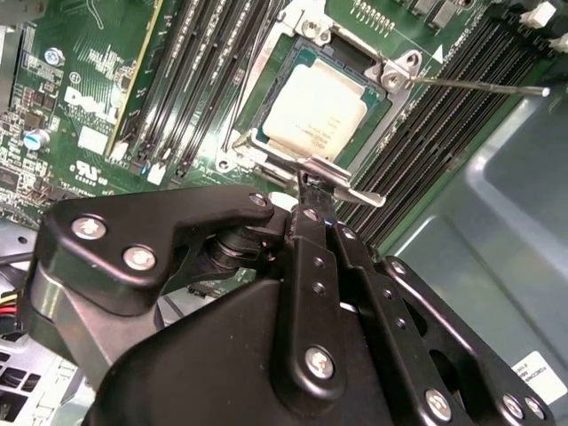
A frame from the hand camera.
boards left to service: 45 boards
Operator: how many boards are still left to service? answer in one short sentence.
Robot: there are 45 boards left to service.
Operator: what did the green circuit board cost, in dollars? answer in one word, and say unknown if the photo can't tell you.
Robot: unknown
Operator: What distance separates the point at <58, 164> from the cpu cover at pixel <342, 179> in inches?
Robot: 6.1 in
Operator: Need depth of the point at <273, 164> from the camera. I need it in inches.
Robot: 7.5 in
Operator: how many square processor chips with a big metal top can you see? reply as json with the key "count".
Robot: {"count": 1}
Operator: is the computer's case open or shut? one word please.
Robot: open
Operator: the cpu cover at pixel <342, 179> further than 16 in from cam
Write 1 for yes and 0 for no.
Robot: 0
